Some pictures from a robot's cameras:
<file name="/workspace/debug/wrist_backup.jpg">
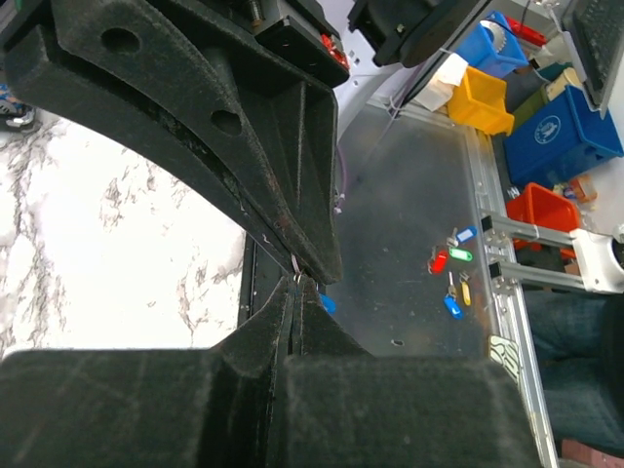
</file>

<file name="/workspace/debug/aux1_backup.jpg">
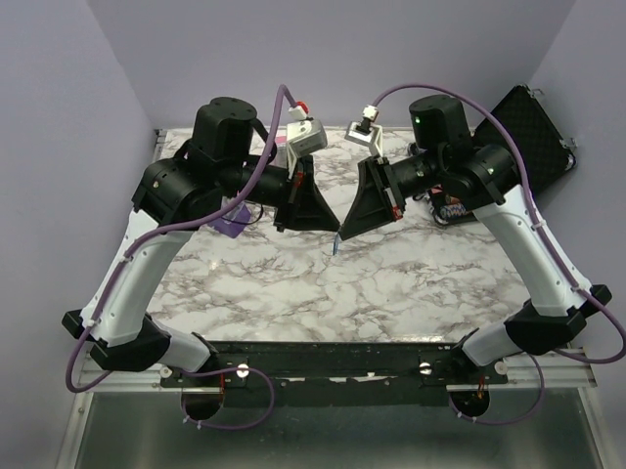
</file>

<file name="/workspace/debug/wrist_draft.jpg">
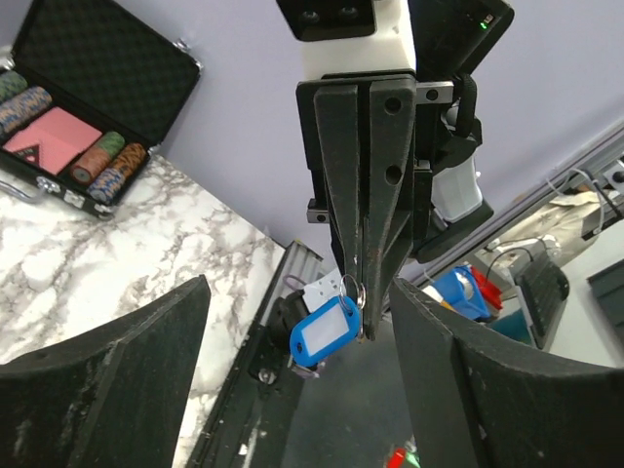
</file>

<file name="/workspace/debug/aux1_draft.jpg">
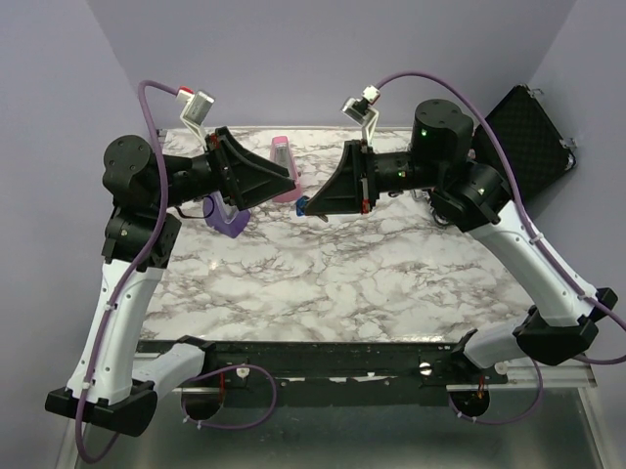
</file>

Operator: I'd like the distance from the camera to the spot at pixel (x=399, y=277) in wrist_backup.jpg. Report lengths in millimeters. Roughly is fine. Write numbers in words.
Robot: seven hundred seventeen millimetres
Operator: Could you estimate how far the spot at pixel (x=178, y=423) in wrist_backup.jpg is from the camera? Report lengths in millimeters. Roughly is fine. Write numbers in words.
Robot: thirty-three millimetres
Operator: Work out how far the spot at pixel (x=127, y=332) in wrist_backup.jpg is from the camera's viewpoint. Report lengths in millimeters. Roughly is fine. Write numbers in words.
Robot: five hundred ten millimetres
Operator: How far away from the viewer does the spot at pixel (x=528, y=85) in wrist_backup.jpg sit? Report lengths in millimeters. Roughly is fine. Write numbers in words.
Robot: two thousand three hundred fifty-one millimetres
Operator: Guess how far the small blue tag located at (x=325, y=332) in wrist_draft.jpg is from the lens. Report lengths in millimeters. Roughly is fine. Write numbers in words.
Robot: one hundred eighty-two millimetres
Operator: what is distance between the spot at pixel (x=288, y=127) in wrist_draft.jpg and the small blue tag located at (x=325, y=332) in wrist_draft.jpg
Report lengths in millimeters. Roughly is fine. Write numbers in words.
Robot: seven hundred fifteen millimetres
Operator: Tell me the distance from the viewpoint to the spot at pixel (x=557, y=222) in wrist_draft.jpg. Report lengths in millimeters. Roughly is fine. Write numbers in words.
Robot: one thousand five hundred forty-six millimetres
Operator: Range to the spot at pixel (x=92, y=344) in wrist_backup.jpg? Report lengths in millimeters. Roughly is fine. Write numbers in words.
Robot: four hundred ninety millimetres
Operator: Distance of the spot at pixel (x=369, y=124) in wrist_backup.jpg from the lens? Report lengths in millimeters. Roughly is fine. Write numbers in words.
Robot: eight hundred thirty-five millimetres
